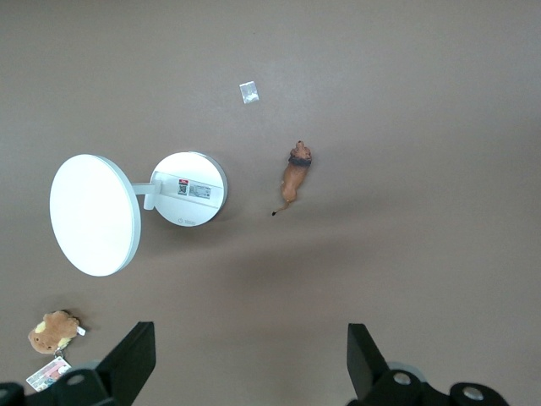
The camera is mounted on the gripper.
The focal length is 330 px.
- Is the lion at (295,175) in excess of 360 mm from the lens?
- Yep.
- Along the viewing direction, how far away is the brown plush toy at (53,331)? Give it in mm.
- 558 mm.
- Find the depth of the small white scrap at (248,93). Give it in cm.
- 51.1 cm.
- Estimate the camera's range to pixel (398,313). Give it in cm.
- 57.8 cm.
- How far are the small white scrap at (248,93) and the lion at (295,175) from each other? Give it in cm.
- 15.0 cm.
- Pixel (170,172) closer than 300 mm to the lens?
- Nope.
